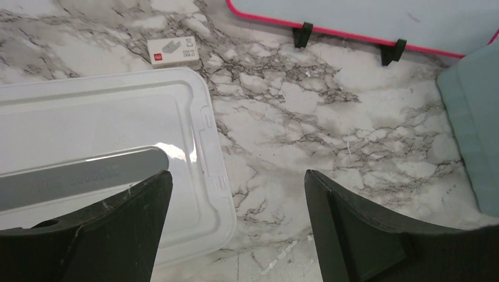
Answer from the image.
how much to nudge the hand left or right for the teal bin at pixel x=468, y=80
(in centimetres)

32.8 centimetres right

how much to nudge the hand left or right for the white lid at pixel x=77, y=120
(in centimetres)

17.6 centimetres left

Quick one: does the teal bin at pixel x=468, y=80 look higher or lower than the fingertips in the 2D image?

higher

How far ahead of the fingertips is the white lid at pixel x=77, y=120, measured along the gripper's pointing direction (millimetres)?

111 millimetres

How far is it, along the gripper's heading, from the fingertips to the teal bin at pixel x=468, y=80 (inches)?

8.9 inches

